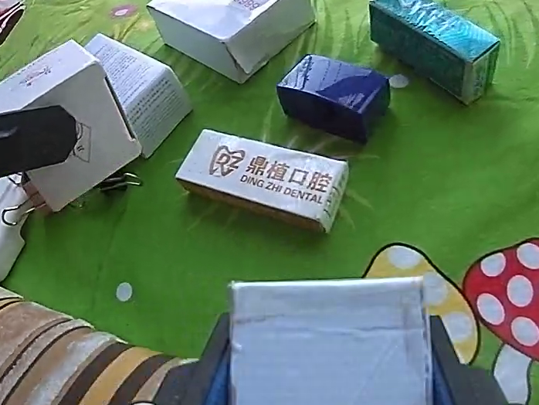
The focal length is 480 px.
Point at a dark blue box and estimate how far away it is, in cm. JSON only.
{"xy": [330, 95], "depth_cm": 21.9}
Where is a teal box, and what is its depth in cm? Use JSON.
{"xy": [433, 39], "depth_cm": 21.8}
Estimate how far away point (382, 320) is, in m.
0.098
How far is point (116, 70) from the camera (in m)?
0.243
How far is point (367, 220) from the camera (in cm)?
21.2
